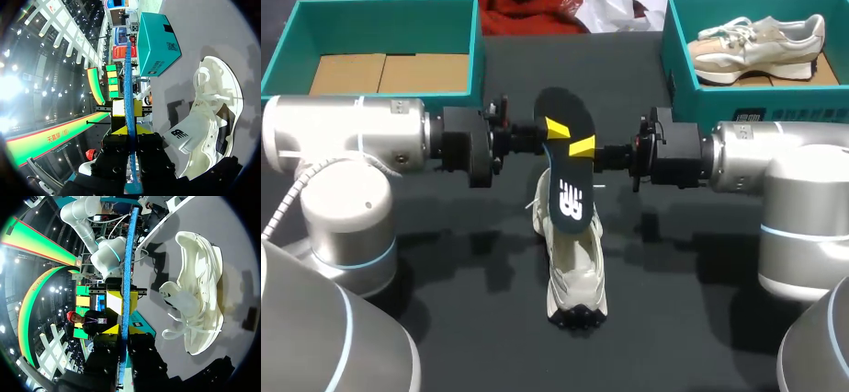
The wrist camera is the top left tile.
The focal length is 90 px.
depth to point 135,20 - 14 ft
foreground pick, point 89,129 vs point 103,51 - point 89,129
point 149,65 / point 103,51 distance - 30 ft
